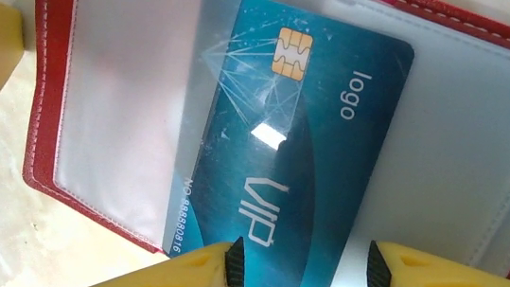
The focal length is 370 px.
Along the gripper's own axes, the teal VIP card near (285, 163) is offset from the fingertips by 0.5 centimeters left, 1.7 centimeters up and 1.9 centimeters forward.
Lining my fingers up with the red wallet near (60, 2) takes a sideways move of 8.1 centimeters left.
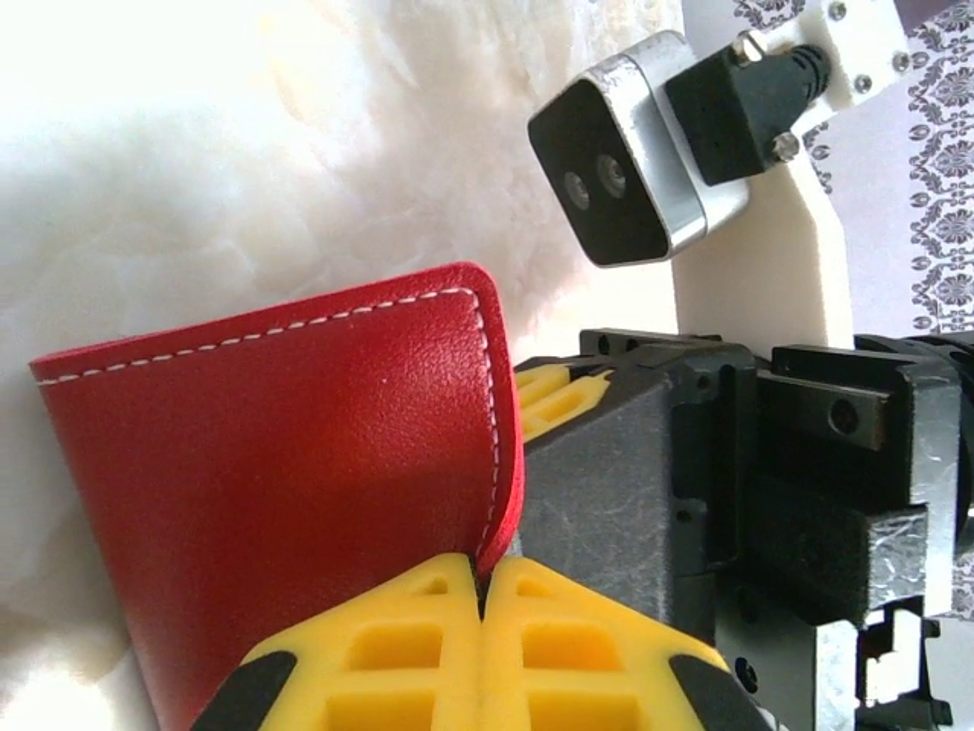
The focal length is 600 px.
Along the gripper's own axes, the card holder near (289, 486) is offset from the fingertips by 2.8 centimeters left, 2.0 centimeters up and 0.0 centimeters forward.
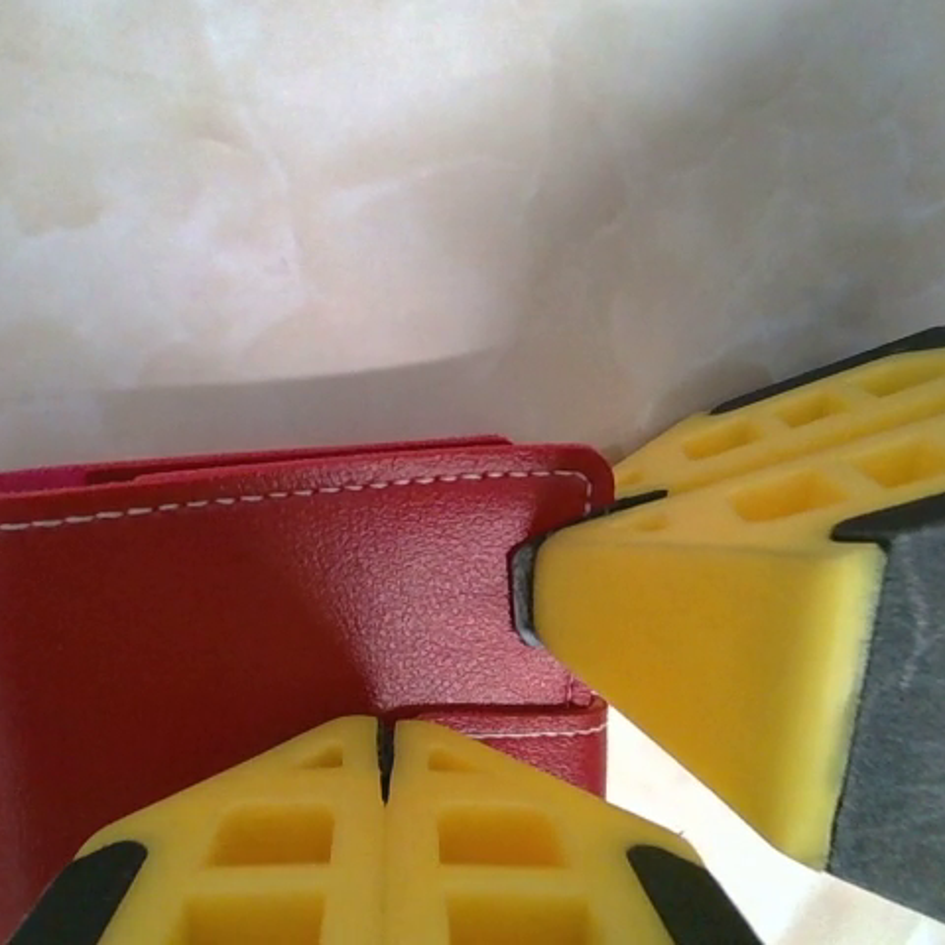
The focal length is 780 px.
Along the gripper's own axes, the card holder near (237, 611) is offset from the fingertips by 1.7 centimeters left, 2.2 centimeters up and 0.1 centimeters forward.
